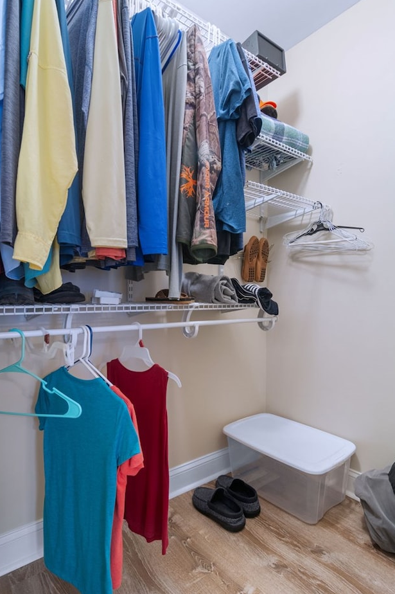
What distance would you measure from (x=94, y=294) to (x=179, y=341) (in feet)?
2.03

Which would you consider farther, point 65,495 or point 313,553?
point 313,553

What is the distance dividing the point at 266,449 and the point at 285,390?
1.65 ft

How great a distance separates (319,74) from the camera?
5.78 ft

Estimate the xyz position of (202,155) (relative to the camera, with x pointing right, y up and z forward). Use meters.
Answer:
(0.02, 0.44, 1.02)

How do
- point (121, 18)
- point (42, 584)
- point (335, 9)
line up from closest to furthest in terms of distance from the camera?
point (121, 18)
point (42, 584)
point (335, 9)

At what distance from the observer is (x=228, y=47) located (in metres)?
1.18

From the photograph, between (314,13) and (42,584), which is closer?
(42,584)

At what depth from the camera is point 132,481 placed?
1173 millimetres

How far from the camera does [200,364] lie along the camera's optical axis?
5.67 ft

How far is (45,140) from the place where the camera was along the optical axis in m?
0.76

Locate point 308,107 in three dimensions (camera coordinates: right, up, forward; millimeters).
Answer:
(616, 1052, 1815)

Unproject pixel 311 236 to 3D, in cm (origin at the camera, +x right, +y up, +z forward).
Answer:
(62, 32, 177)

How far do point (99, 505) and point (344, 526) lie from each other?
1.11 meters

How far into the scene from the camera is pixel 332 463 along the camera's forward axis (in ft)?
4.51

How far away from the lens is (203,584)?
1.11 metres

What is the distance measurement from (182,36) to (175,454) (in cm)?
172

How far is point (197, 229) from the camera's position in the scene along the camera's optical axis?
98 cm

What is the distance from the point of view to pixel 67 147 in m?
0.76

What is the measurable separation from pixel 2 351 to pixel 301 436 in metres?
1.41

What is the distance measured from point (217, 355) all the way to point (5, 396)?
1012 millimetres

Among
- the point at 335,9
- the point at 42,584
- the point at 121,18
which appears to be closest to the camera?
the point at 121,18

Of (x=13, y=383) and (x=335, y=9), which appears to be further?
(x=335, y=9)
